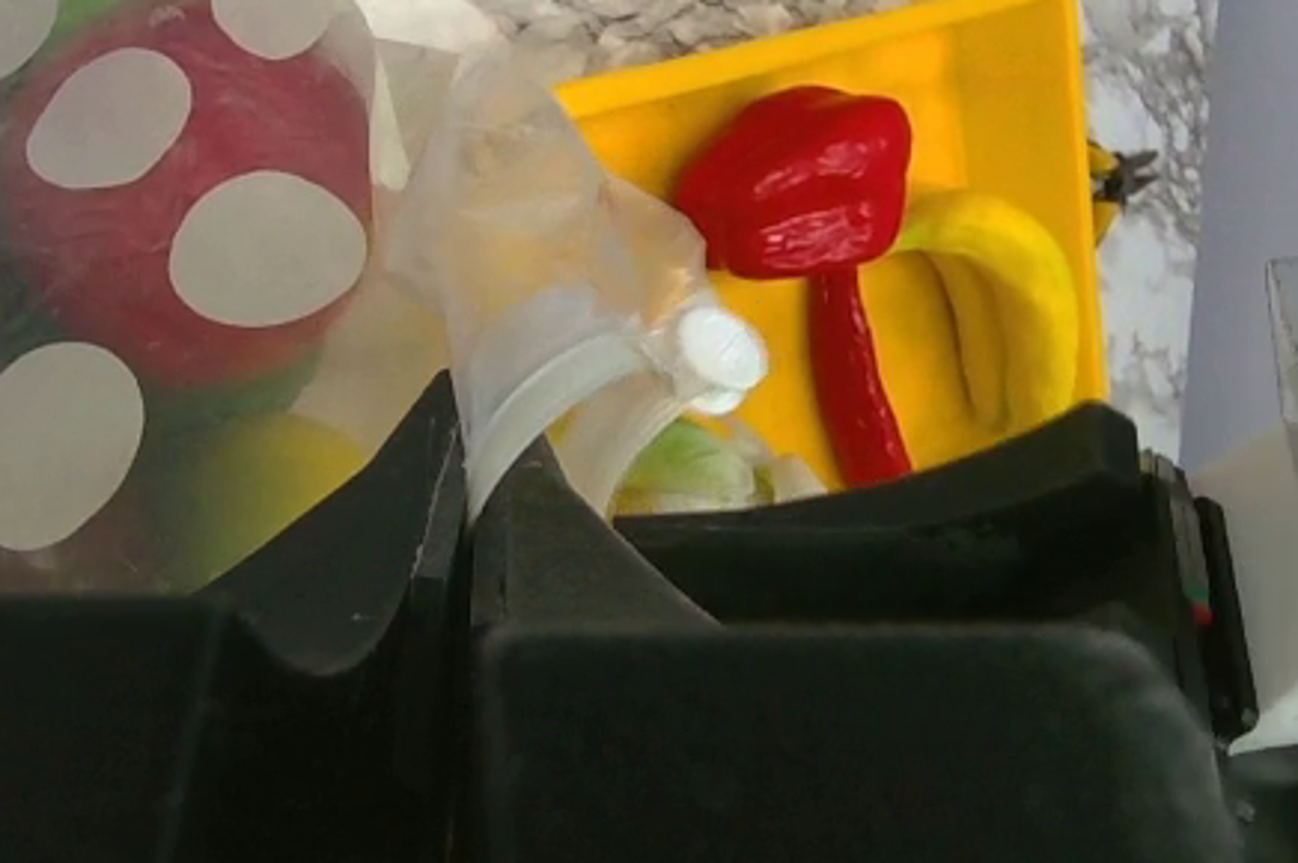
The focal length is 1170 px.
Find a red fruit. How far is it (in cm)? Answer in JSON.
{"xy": [263, 272], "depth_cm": 17.4}
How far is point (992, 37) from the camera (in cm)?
57.0
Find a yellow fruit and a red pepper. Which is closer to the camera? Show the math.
Yellow fruit: at (251, 477), depth ≈ 15.7 cm
Red pepper: at (799, 188), depth ≈ 43.4 cm
Depths: 15.7 < 43.4
Closer to the camera: yellow fruit
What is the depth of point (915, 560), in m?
0.236
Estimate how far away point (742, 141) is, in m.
0.447
